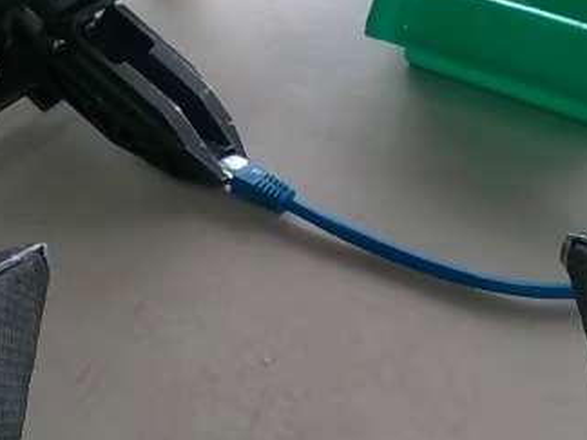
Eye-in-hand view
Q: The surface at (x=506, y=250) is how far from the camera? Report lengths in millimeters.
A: 236mm
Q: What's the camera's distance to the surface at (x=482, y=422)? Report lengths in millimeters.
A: 195mm
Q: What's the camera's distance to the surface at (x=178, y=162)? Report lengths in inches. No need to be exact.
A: 10in
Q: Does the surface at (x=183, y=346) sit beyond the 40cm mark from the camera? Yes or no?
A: No
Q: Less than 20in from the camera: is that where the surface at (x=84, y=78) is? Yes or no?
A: Yes
